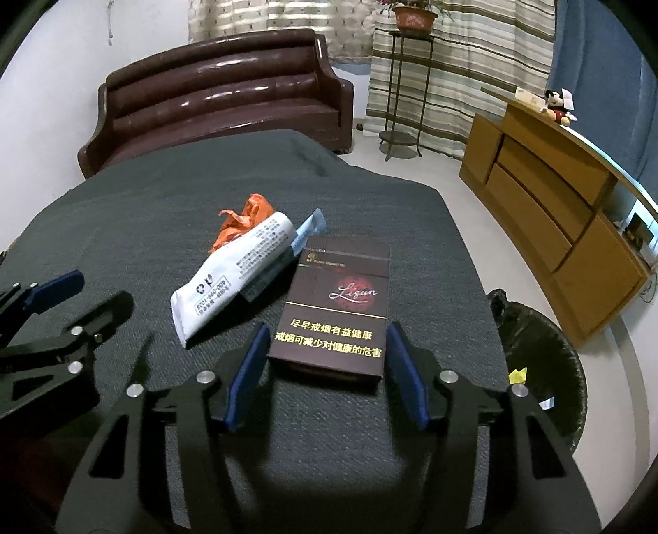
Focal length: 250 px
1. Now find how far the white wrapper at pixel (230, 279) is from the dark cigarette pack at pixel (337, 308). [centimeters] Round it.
6 cm
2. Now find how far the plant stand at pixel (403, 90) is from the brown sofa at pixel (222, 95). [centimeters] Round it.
124 cm
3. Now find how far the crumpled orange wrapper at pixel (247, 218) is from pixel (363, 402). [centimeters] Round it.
14 cm
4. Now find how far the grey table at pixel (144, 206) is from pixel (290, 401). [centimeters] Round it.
26 cm
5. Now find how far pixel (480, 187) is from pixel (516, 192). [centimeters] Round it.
31 cm
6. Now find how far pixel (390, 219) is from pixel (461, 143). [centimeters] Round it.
176 cm
